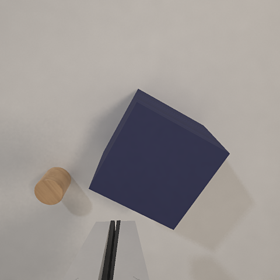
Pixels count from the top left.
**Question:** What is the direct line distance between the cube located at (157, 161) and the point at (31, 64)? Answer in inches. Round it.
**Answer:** 4

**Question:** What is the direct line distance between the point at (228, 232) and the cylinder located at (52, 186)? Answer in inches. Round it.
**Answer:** 6

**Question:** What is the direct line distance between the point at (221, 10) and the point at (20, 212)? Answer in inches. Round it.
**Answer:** 8

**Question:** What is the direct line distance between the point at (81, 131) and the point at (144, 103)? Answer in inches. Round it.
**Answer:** 3

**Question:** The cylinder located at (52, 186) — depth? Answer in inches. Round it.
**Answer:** 6

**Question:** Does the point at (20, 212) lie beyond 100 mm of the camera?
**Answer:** yes

